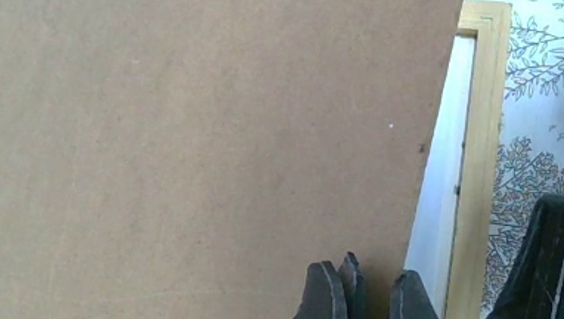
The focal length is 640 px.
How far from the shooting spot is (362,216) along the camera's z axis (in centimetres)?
13.9

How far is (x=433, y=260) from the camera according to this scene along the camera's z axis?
29.3cm

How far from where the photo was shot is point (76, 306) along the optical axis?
19.2 centimetres

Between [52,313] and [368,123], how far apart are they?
11.4 cm

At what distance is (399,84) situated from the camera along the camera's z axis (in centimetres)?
14.4

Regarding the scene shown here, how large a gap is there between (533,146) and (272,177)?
0.596ft

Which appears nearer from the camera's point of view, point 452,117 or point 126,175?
point 126,175

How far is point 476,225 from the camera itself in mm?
291

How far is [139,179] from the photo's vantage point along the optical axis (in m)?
0.19

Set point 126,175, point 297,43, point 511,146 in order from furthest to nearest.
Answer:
point 511,146 > point 126,175 > point 297,43

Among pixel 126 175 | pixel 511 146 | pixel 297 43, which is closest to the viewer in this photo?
pixel 297 43

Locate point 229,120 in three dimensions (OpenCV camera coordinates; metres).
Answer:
(-0.013, -0.010, 0.174)

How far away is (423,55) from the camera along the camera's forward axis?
0.468ft

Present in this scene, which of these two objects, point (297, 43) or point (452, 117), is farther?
point (452, 117)

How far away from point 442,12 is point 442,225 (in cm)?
17.1

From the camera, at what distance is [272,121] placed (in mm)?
164

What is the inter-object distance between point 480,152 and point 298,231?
177 mm

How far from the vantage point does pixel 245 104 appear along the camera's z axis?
0.17 m

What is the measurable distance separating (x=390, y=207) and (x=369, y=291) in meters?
0.02

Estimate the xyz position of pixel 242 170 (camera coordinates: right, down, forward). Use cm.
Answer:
(-0.9, 0.3, 16.6)

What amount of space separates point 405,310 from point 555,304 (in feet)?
0.27

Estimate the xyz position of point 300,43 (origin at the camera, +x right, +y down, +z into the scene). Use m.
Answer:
(0.005, -0.030, 0.167)
